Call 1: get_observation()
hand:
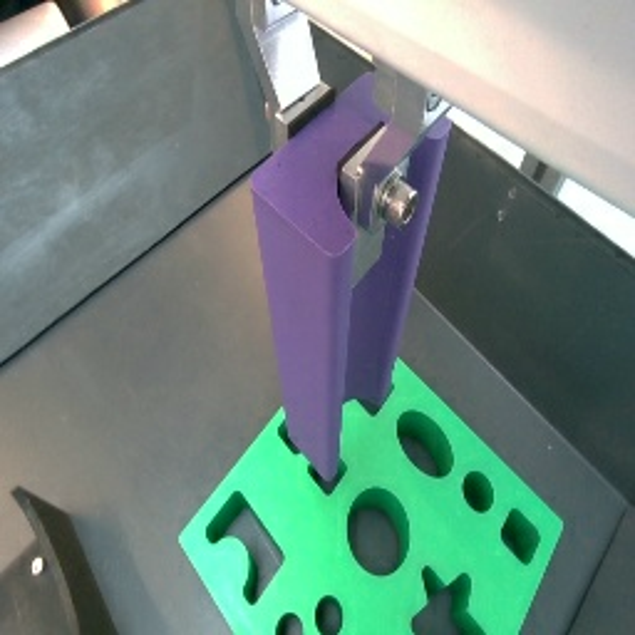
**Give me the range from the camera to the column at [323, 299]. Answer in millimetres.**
121 mm.

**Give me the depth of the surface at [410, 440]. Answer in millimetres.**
400 mm.

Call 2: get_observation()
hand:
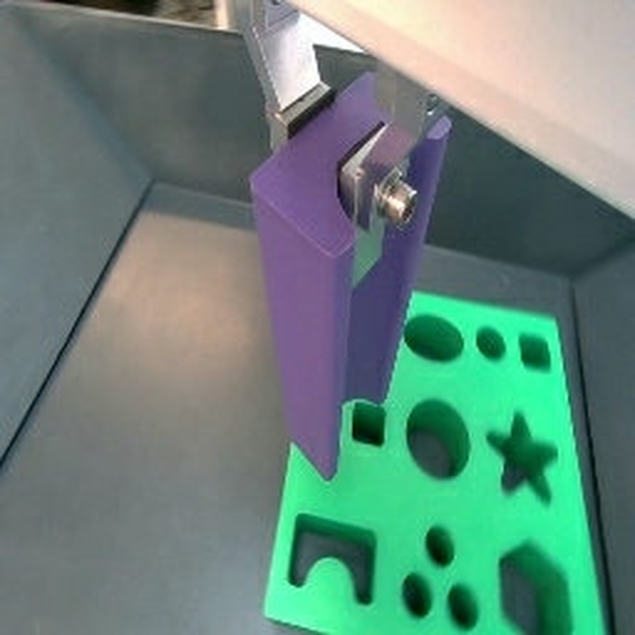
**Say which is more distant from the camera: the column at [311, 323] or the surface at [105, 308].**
The surface at [105, 308].

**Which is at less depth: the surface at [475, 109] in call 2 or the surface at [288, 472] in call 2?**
The surface at [475, 109] in call 2.

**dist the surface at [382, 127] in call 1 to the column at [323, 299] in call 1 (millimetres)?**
45 mm.

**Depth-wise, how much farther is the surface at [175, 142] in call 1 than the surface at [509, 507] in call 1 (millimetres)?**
184 mm.

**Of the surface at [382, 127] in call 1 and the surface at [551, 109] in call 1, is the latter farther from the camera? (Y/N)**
N.

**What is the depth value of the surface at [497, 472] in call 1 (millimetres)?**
342 mm.

